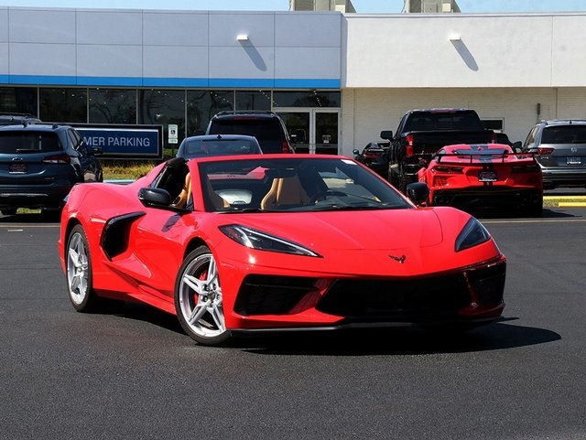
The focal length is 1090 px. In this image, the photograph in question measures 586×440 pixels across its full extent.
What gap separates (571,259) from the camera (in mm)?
11836

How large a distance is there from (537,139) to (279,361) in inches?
685

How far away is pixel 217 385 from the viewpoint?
18.6 ft

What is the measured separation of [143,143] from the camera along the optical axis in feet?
107

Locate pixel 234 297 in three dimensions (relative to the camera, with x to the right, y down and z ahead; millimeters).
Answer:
(-341, 457, 6371)

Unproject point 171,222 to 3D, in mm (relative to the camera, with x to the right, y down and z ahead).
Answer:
(-825, 19, 7383)

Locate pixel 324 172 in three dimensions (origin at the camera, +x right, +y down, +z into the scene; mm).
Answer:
(228, -344, 7848)

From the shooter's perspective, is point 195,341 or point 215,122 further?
point 215,122

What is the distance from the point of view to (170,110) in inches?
1602

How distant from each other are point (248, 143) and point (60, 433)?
1410 cm

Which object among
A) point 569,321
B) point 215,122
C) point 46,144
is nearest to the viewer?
point 569,321

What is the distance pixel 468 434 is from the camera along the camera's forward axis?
15.3 feet

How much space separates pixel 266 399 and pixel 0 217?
15.4m

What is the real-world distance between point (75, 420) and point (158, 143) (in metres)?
28.2

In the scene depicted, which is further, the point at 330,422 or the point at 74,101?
the point at 74,101

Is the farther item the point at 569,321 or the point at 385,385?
the point at 569,321

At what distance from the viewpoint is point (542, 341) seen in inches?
272

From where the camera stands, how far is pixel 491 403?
5234 mm

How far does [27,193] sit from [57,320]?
34.5 feet

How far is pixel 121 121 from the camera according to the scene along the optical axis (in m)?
40.6

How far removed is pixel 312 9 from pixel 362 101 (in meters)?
12.1

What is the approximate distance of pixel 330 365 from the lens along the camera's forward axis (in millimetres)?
6164

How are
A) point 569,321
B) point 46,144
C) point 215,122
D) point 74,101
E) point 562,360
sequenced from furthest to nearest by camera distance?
point 74,101, point 215,122, point 46,144, point 569,321, point 562,360
